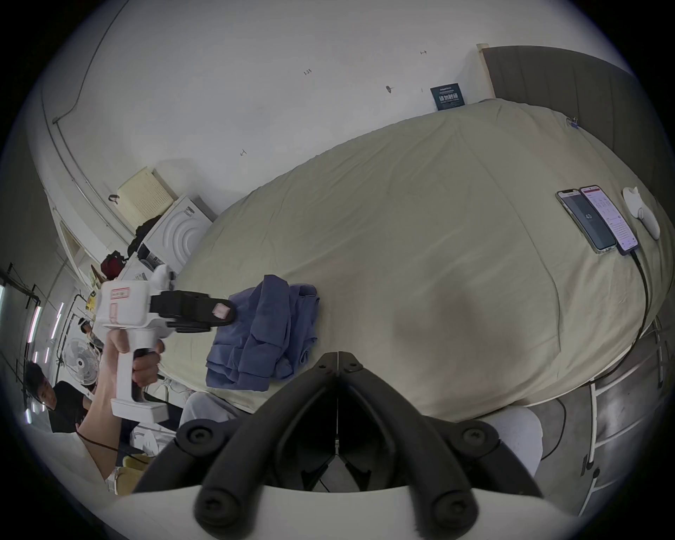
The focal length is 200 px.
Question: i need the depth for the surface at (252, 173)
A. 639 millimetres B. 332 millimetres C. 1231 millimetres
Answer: C

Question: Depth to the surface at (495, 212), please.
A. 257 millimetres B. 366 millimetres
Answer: A

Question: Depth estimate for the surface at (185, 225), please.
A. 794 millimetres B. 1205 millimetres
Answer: B

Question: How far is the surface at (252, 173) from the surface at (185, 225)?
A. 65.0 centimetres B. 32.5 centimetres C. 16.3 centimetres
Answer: A

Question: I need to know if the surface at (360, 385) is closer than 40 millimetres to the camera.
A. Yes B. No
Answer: B

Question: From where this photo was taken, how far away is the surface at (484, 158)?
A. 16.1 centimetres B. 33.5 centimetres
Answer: B

